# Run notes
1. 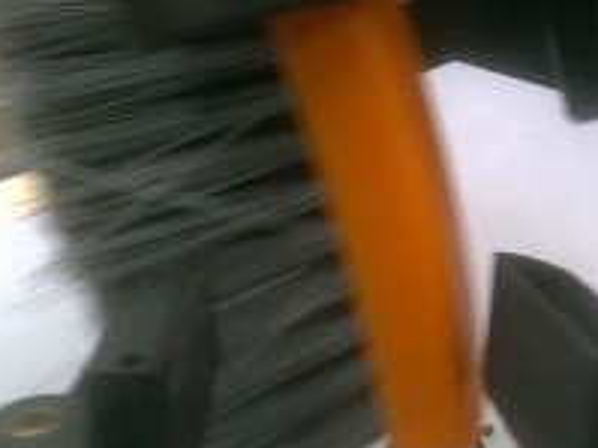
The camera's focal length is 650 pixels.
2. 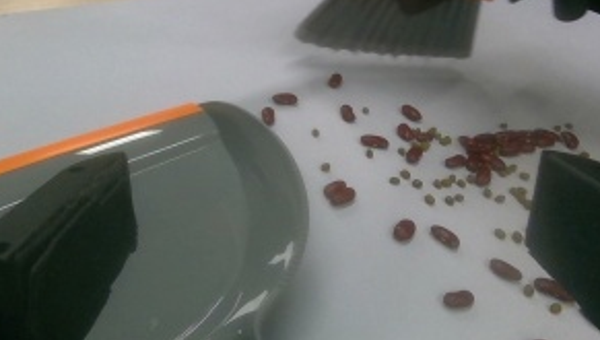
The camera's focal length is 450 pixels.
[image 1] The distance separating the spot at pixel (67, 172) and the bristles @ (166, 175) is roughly 1.6 centimetres.
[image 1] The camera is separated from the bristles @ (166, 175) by 11.3 centimetres.
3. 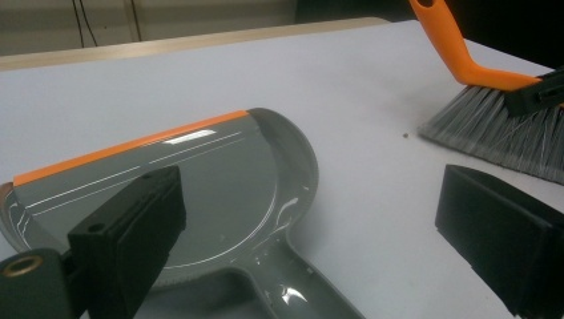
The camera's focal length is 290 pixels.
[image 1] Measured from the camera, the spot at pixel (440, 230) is 8.8 centimetres away.
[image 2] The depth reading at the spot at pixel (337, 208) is 22.9 centimetres.
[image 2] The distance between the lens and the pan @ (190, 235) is 19.9 centimetres.
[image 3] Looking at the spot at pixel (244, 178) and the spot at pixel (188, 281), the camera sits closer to the spot at pixel (188, 281).
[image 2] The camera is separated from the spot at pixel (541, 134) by 31.0 centimetres.
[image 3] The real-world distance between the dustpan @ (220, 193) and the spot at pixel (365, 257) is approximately 10.3 centimetres.
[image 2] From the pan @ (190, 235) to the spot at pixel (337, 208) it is 7.4 centimetres.
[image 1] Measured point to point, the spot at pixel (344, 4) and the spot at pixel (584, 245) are 31.0 centimetres apart.
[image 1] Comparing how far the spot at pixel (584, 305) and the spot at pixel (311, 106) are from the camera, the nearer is the spot at pixel (311, 106).
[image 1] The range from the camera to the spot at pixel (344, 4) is 7.4 centimetres.
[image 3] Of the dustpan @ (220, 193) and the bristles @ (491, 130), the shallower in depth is the dustpan.
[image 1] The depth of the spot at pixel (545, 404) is 9.9 centimetres.
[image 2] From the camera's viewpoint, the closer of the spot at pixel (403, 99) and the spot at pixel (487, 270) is the spot at pixel (487, 270).
